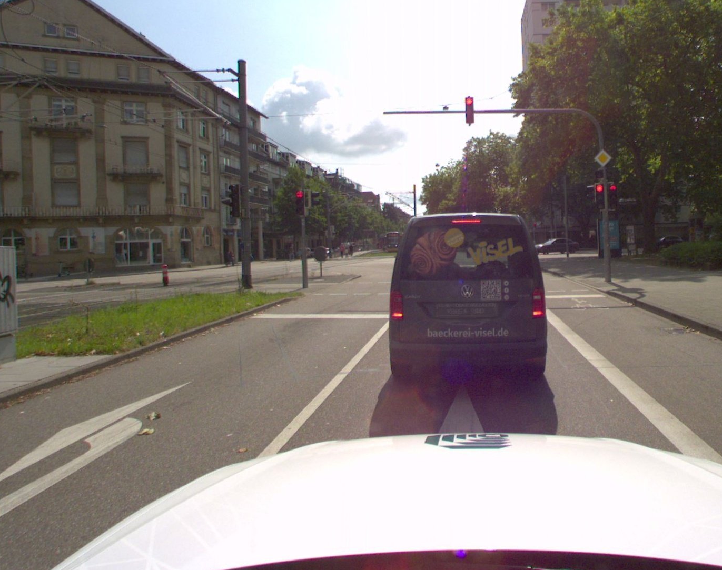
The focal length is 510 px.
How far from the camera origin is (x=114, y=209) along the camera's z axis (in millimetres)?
47456

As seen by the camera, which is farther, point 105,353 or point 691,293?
point 691,293

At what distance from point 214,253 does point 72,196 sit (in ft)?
43.0

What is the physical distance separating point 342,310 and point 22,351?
545 cm

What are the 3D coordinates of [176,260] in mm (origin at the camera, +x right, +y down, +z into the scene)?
(-15775, -2376, 49849)

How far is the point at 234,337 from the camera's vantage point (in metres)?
8.95

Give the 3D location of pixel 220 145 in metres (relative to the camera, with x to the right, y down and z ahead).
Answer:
(-14.56, -15.29, 58.65)

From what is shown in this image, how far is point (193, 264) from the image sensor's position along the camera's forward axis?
52587 mm

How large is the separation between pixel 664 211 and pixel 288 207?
182 ft

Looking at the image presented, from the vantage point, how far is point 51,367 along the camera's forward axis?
22.8 ft

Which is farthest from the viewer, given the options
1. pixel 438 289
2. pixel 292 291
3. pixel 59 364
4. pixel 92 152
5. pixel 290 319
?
pixel 92 152

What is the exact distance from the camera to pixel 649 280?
14.5 meters

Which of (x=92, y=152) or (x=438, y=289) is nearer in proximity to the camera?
(x=438, y=289)

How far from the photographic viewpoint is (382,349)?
7431 millimetres

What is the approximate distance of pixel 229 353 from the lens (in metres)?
7.61

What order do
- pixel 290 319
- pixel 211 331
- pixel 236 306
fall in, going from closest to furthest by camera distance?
pixel 211 331 → pixel 290 319 → pixel 236 306

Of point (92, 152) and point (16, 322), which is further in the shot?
point (92, 152)

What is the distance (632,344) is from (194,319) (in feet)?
24.5

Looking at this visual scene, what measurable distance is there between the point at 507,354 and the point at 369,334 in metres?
3.95

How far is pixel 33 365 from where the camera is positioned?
7.13 metres

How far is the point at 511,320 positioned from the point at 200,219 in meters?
51.1

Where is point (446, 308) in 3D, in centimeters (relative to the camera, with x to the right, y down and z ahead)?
(90, 23, 511)

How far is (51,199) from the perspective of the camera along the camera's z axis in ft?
155
